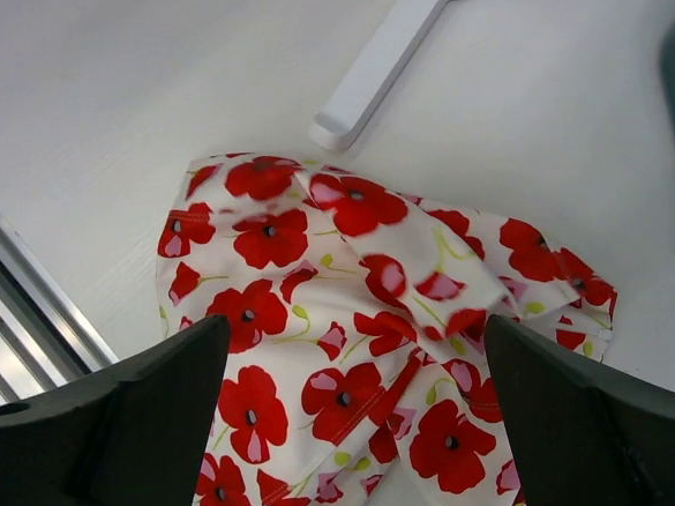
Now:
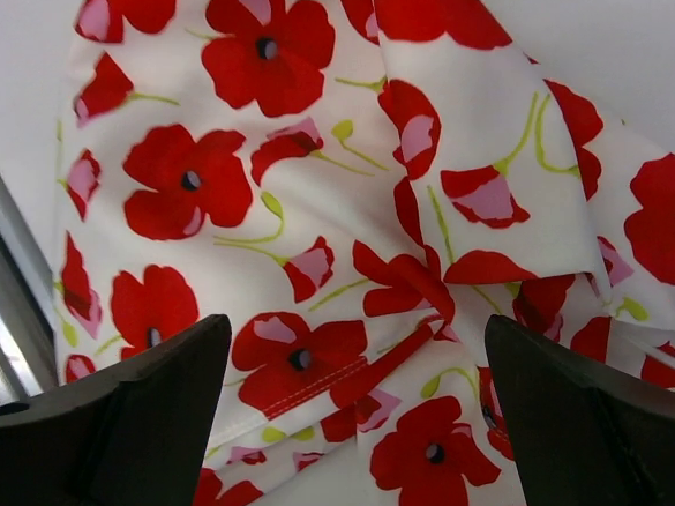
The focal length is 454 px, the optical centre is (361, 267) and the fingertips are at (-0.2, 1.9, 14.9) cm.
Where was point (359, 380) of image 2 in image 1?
[384, 403]
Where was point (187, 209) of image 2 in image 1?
[250, 331]
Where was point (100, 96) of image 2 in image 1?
[183, 285]
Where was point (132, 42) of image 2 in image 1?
[194, 251]
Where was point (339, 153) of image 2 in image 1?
[328, 272]
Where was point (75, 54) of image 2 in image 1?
[162, 268]
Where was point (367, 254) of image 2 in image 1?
[362, 319]
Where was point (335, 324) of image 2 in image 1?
[357, 367]
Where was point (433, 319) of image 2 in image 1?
[417, 351]
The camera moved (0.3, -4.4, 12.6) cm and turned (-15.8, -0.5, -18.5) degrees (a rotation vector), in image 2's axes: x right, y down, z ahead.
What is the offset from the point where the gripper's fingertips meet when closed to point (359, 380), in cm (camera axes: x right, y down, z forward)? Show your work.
Same point in image 1: (384, 403)
Lens distortion: small
With the camera's turn undone = (384, 403) rotated by (15.8, 0.5, 18.5) degrees = (364, 277)
Disparity in y = 277 - 380 = -103 px
Pixels from centre = 277 - 267 = 10 px
Depth = (focal length * move down - pixels from centre * move ahead) / disparity = (454 * (-4.4) - 10 * 12.6) / (-103) = (-1997.6 - 126) / (-103) = -2123.6 / (-103) = 20.6 cm
Right of the camera = (x - centre x) * depth / focal length = (359 - 361) * 20.6 / 454 = -0.1 cm
Down from the camera = (y - centre y) * depth / focal length = (380 - 267) * 20.6 / 454 = 5.1 cm
Offset = (right, down, depth) - fingertips = (-0.1, 5.1, 20.6) - (-0.2, 1.9, 14.9) = (0.1, 3.2, 5.7) cm
Between the fingers? no
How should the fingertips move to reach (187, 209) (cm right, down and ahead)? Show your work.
Same point in image 1: (250, 331)
Lens distortion: small
With the camera's turn undone = (250, 331) rotated by (15.8, 0.5, 18.5) degrees = (259, 169)
Disparity in x = 259 - 187 = 72 px
Pixels from centre = 259 - 361 = -102 px
Depth = (focal length * move right - pixels from centre * move ahead) / disparity = (454 * 0.3 - (-102) * 12.6) / 72 = (136.2 - (-1285.2)) / 72 = 1421.4 / 72 = 19.7 cm
Right of the camera = (x - centre x) * depth / focal length = (187 - 361) * 19.7 / 454 = -7.6 cm
Down from the camera = (y - centre y) * depth / focal length = (209 - 267) * 19.7 / 454 = -2.5 cm
Offset = (right, down, depth) - fingertips = (-7.6, -2.5, 19.7) - (-0.2, 1.9, 14.9) = (-7.4, -4.4, 4.8) cm
Between the fingers? no
